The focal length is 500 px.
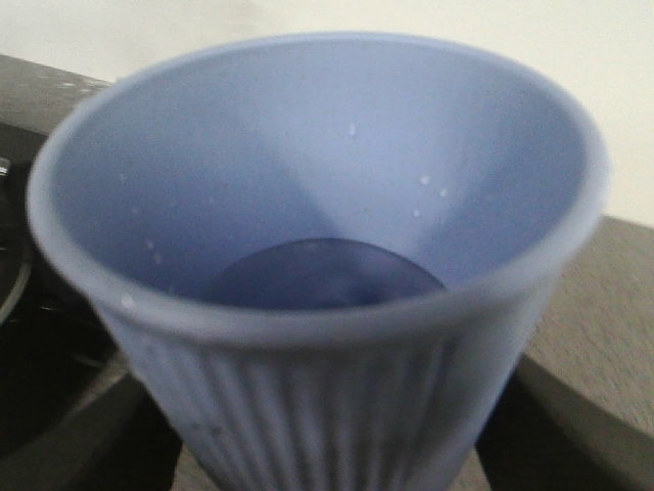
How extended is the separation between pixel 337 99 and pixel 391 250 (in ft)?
0.133

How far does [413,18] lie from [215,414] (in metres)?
0.346

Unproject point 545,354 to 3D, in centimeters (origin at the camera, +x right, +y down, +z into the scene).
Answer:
(12.6, 7.0, 29.6)

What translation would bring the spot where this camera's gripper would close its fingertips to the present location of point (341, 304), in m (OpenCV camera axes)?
(0.002, -0.014, 0.007)

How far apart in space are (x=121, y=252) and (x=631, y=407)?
0.289 metres

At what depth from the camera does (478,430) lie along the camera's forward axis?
0.088 meters

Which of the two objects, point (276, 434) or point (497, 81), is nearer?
point (276, 434)

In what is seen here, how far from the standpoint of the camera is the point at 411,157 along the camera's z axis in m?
0.112

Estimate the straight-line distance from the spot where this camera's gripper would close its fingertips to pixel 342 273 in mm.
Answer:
24

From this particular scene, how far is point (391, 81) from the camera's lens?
0.106 meters

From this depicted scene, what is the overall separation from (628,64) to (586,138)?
0.316 m

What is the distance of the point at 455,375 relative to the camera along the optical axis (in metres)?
0.061

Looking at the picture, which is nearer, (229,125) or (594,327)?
(229,125)

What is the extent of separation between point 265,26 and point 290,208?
0.312 m

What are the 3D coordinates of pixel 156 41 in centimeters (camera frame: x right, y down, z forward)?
(-14.9, -16.5, 43.1)

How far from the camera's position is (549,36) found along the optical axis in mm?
332

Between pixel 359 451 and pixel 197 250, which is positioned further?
pixel 197 250

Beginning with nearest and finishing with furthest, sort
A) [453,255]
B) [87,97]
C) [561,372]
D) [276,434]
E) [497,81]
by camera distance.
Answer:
1. [276,434]
2. [497,81]
3. [453,255]
4. [561,372]
5. [87,97]

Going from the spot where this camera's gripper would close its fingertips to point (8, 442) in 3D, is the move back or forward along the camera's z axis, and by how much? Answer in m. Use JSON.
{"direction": "forward", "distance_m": 0.103}

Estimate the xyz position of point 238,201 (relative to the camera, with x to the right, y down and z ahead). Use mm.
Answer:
(-21, -8, 116)

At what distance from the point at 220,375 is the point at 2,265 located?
0.281 meters

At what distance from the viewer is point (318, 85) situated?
0.109 meters

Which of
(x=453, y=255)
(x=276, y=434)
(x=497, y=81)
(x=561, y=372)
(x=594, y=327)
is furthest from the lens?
(x=594, y=327)

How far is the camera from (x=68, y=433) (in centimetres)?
7.7

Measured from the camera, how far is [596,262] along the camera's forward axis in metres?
0.358

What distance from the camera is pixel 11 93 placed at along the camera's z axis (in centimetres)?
44.4

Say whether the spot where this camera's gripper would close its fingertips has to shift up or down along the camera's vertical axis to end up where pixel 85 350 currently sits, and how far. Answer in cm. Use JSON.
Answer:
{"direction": "down", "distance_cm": 2.7}
